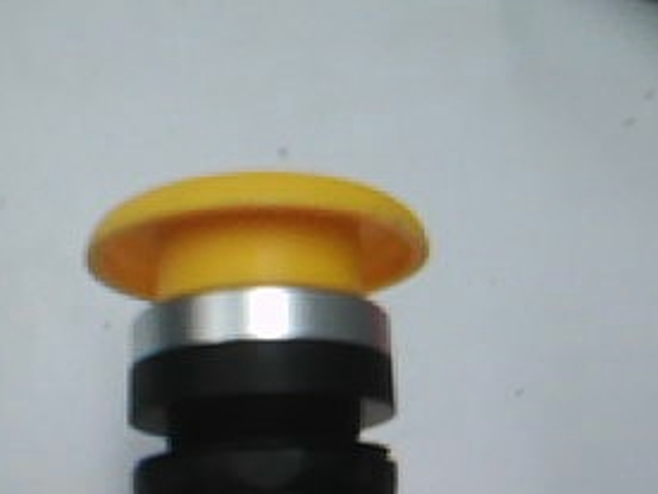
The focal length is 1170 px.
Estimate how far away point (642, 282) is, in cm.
22.9
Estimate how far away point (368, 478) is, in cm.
11.2
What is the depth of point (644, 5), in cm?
24.0
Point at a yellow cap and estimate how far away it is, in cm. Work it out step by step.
Pixel: (241, 230)
Edges: (90, 240), (422, 228)
Size in pixels = sqrt((422 - 90)^2 + (240 - 228)^2) = 332 px
True size: about 3.3 cm
Depth = focal length * true size / size in pixels = 1170 * 3.3 / 332 = 11.6 cm
